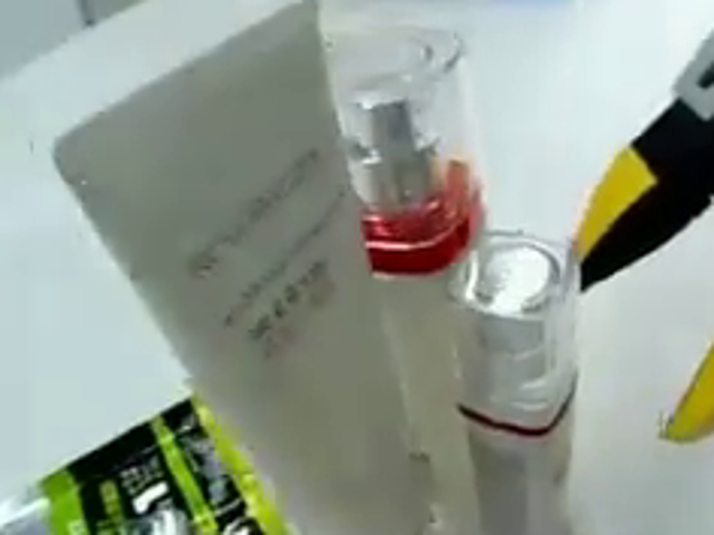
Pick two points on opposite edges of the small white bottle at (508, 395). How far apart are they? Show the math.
Real span: about 2.8 cm
Edges: (464, 395), (573, 395)
Span in the image = 573 - 464 = 109 px
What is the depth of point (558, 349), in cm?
15.3
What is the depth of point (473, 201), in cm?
16.6
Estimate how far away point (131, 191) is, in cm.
8.3
